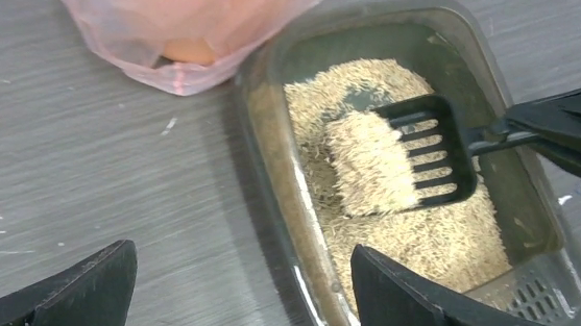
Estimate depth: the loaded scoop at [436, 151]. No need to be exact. Roughly 348 millimeters from the viewpoint.
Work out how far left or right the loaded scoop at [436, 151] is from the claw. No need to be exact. 162 millimeters to the right, approximately.
